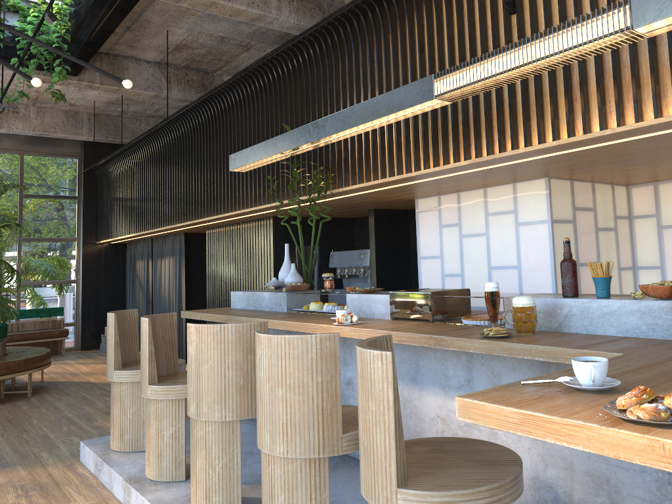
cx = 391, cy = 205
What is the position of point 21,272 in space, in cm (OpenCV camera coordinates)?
(-682, 124, 1073)

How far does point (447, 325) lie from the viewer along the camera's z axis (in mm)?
3079

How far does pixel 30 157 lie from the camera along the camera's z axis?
11016 mm

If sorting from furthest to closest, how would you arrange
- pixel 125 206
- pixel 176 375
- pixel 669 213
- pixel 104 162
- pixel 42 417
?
pixel 104 162, pixel 125 206, pixel 42 417, pixel 669 213, pixel 176 375

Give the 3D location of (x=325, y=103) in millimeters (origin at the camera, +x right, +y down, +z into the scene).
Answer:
(-609, -933, 5326)

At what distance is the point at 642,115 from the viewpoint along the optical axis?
3.03m

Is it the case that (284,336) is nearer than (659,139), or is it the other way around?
(284,336)

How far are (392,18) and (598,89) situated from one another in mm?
1990

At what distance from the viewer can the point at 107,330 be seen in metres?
4.24

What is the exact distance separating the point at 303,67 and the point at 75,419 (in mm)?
4097

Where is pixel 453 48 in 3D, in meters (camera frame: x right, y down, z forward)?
(0.43, -1.11, 4.11)

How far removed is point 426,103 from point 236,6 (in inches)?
126

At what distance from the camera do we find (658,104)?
9.66 ft

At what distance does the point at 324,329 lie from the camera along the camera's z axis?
3.39 meters

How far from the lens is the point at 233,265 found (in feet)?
25.7

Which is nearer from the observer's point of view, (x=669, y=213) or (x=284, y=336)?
(x=284, y=336)

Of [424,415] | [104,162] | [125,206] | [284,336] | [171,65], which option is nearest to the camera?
[284,336]

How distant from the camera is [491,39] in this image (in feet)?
12.7

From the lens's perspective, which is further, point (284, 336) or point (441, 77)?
point (441, 77)

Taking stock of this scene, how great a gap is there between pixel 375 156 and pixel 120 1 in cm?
313

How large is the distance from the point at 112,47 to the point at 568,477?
7719 mm

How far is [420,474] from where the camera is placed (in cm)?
186

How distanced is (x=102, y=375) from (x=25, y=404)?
68.5 inches
